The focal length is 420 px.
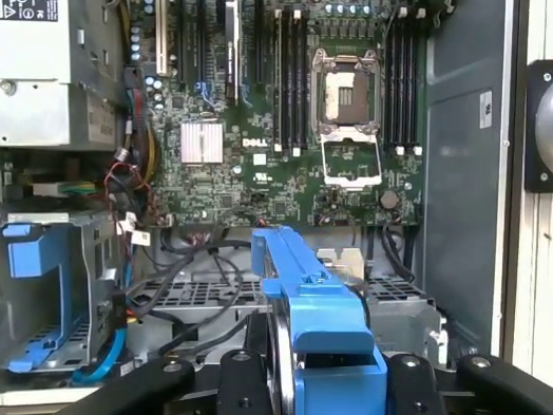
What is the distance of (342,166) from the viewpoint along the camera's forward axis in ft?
1.553

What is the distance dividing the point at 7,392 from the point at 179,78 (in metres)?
0.321

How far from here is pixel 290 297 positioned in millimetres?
117

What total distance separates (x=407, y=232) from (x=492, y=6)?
25.6 cm

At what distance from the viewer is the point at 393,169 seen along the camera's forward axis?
48.1cm

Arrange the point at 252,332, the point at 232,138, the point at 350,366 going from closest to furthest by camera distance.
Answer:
the point at 350,366 < the point at 252,332 < the point at 232,138

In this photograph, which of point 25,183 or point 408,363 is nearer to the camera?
point 408,363

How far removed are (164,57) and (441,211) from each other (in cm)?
33.4

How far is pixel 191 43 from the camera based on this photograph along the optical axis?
1.455 ft

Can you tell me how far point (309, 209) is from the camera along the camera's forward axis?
476 mm

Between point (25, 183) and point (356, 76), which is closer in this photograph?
point (25, 183)

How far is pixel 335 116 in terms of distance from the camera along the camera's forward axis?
464mm

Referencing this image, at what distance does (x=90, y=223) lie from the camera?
33.6 centimetres

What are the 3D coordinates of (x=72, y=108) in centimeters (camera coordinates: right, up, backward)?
(-15.1, 7.4, -30.3)

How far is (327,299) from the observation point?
114 millimetres

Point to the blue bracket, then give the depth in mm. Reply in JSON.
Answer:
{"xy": [322, 335], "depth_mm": 102}

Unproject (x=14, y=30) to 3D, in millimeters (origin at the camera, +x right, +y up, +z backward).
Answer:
(-187, 126, -287)

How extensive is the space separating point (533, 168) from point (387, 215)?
203mm
